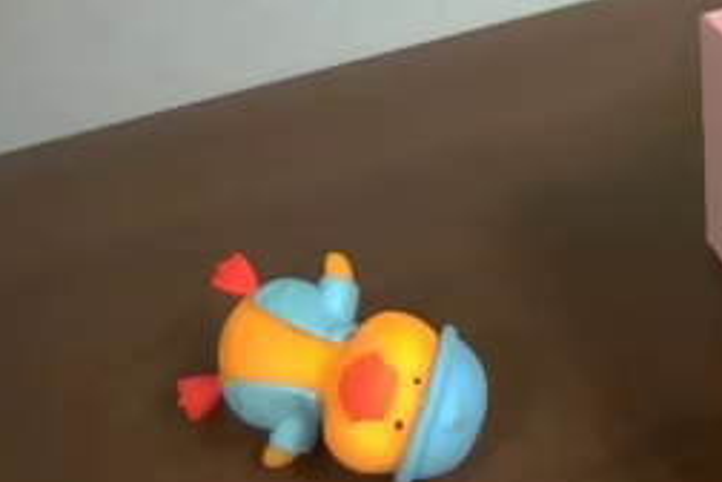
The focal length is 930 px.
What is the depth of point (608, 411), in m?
0.32
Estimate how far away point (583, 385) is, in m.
0.34
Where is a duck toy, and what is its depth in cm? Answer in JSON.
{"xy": [368, 385], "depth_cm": 29.1}
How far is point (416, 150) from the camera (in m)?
0.51
